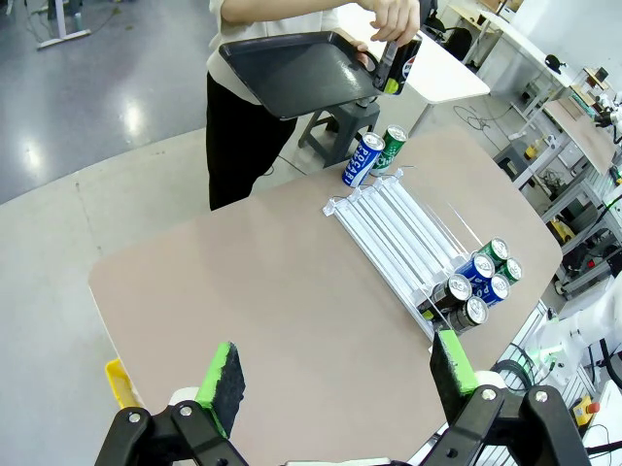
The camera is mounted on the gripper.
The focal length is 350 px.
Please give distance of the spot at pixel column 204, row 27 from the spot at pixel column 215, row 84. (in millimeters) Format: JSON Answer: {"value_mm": 2333}
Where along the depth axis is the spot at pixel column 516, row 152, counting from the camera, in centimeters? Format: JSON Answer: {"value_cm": 218.8}
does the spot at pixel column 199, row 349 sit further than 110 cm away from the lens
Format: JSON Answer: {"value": false}
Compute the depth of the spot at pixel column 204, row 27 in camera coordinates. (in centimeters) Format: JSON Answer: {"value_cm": 258.4}
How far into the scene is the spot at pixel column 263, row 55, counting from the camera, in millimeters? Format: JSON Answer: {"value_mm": 741}
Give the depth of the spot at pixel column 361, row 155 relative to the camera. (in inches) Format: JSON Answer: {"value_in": 28.6}
